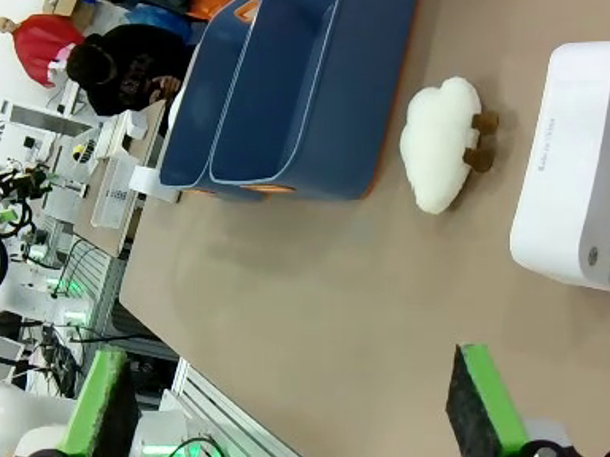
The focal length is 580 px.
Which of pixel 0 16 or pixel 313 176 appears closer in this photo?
pixel 313 176

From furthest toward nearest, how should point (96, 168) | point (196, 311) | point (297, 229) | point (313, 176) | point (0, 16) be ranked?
point (0, 16) > point (96, 168) > point (196, 311) > point (297, 229) > point (313, 176)

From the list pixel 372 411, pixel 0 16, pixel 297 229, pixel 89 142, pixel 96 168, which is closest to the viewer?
pixel 372 411

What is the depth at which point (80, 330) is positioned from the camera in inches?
78.59

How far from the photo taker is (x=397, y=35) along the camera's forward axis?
54.3 centimetres

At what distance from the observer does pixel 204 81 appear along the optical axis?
0.849 metres

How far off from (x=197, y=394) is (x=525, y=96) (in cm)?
87.4

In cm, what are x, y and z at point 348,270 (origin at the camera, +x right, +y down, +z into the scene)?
(4.1, 4.0, 54.1)

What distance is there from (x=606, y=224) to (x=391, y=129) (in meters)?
0.289

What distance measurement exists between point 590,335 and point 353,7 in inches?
13.89

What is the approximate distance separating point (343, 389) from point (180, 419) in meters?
0.671

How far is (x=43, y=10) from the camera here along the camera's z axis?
472.7 cm

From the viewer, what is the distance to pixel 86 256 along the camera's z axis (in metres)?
2.373

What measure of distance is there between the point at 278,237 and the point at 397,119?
0.699ft

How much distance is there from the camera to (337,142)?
509mm

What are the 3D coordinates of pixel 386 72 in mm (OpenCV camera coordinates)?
(80, -150, 536)

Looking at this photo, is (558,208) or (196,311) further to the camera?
(196,311)

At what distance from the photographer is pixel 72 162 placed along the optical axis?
306.1 cm

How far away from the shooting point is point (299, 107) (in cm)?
70.5

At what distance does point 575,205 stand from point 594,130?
41 mm

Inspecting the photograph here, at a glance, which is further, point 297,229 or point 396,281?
point 297,229

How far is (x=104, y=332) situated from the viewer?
2.030 meters

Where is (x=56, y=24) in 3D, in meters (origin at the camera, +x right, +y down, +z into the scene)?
(-2.286, -1.879, 4.731)
